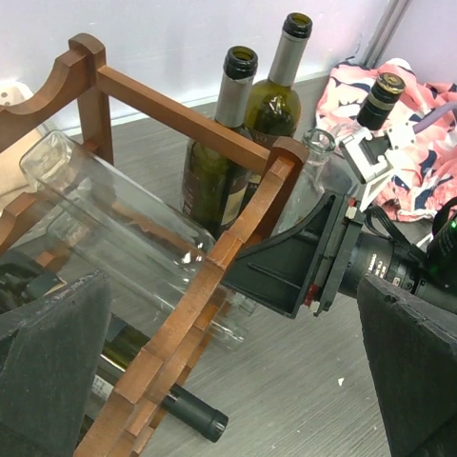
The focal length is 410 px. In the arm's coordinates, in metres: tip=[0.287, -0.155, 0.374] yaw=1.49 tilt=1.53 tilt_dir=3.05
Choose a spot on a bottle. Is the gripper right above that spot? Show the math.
Bottle: at (215, 178)
Spot straight below the gripper: (176, 453)
Gap right in the image ≈ 0.009 m
Gap up in the image ≈ 0.231 m
Image right, in the arm's axes = (cos(yaw), sin(yaw)) = (cos(1.49), sin(1.49)) = (0.081, 0.997)
Image up, in the arm's axes = (-sin(yaw), cos(yaw)) = (-0.997, 0.081)
Move = gap right × image right + gap up × image up = 0.009 × (0.081, 0.997) + 0.231 × (-0.997, 0.081) = (-0.230, 0.028) m
Target = tip + move = (0.287, -0.155) + (-0.230, 0.028) = (0.057, -0.127) m
Distance to move = √((-0.230)² + 0.028²) = 0.232 m
Lined up (within 0.02 m)? 0.232 ≥ 0.02, so no
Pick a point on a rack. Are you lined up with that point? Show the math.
Rack: at (84, 81)
Spot straight below the gripper: (176, 453)
Gap right in the image ≈ -0.121 m
Gap up in the image ≈ 0.257 m
Image right, in the arm's axes = (cos(yaw), sin(yaw)) = (cos(1.49), sin(1.49)) = (0.081, 0.997)
Image up, in the arm's axes = (-sin(yaw), cos(yaw)) = (-0.997, 0.081)
Move = gap right × image right + gap up × image up = -0.121 × (0.081, 0.997) + 0.257 × (-0.997, 0.081) = (-0.266, -0.100) m
Target = tip + move = (0.287, -0.155) + (-0.266, -0.100) = (0.021, -0.255) m
Distance to move = √((-0.266)² + (-0.100)²) = 0.284 m
Lined up (within 0.02 m)? 0.284 ≥ 0.02, so no
